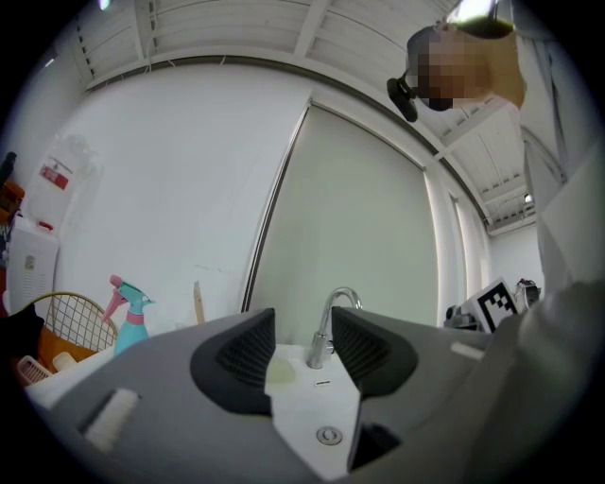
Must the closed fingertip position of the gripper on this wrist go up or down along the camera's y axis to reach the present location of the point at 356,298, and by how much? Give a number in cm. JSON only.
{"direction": "down", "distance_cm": 8.4}

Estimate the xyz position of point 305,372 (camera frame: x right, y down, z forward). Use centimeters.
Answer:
(0.8, 37.5, 31.8)

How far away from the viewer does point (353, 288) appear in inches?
26.99

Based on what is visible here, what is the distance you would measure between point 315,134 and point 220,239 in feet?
3.233

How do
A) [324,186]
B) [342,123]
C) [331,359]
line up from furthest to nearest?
[342,123] > [324,186] > [331,359]

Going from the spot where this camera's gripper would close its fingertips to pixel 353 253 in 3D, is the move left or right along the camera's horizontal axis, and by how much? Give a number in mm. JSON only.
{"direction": "right", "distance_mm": 259}

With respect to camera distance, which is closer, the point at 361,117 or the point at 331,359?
the point at 331,359

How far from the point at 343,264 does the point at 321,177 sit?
0.519 meters

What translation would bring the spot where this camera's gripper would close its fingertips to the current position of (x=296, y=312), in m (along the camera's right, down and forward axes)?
(-0.037, 0.255, 0.463)

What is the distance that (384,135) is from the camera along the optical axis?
118.5 cm

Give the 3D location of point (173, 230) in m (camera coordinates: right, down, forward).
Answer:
(-0.426, -0.035, 0.372)

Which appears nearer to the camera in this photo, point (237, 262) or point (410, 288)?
point (237, 262)

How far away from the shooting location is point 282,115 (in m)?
0.644

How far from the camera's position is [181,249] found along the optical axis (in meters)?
0.368

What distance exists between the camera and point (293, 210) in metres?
0.691

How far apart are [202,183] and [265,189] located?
23.5cm

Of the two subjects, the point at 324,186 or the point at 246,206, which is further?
the point at 324,186

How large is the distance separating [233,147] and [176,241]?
0.437 meters

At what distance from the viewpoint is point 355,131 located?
3.601 ft

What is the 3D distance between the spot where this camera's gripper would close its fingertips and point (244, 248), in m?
0.373

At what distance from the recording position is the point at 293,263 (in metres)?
0.625

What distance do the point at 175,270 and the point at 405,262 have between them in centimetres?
122.0

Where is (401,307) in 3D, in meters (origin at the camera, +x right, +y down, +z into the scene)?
(0.634, 0.433, 0.765)

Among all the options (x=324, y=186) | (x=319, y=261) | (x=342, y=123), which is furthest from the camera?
(x=342, y=123)

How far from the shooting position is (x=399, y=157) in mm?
1250

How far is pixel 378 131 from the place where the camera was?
1.165 metres

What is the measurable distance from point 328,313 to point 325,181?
2.306ft
